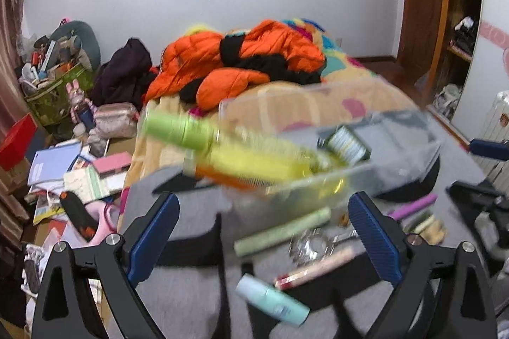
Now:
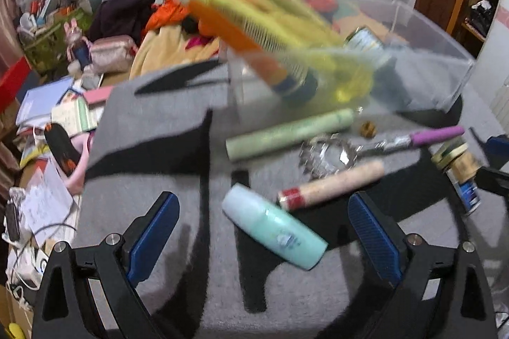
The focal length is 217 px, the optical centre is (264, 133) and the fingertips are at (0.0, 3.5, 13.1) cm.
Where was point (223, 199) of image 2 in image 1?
[236, 285]
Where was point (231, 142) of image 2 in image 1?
[238, 244]
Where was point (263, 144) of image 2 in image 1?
[262, 244]
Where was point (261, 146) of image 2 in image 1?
[260, 246]
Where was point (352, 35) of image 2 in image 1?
[331, 136]
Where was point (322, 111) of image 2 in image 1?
[306, 211]
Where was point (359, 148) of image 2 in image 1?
[335, 239]
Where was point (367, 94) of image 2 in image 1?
[344, 189]
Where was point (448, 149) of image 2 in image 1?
[413, 227]
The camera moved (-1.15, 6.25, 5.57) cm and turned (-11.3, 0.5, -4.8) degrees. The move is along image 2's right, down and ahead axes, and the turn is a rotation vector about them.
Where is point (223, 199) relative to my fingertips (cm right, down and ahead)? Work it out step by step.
Same point in image 1: (236, 285)
Lens distortion: too large to triangulate
Depth ≈ 14.6 cm
Right of the camera ≈ -2.9 cm
Down from the camera ≈ 4.6 cm
Offset = (right, down, depth) - fingertips = (-2.9, 4.6, 14.6) - (0.0, 3.5, 13.1) = (-2.9, 1.1, 1.5) cm
Between the fingers? maybe
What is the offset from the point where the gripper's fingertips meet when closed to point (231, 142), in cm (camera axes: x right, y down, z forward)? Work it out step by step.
Same point in image 1: (238, 244)
Lens distortion: too large to triangulate
Depth ≈ 16.0 cm
Right of the camera = (x - centre x) × depth / focal length = (231 - 264) × 16.0 / 217 = -2.4 cm
Down from the camera = (y - centre y) × depth / focal length = (142 - 133) × 16.0 / 217 = 0.7 cm
Offset = (right, down, depth) - fingertips = (-2.4, 0.7, 16.0) - (0.0, 3.5, 13.1) = (-2.4, -2.8, 2.9) cm
Between the fingers? no
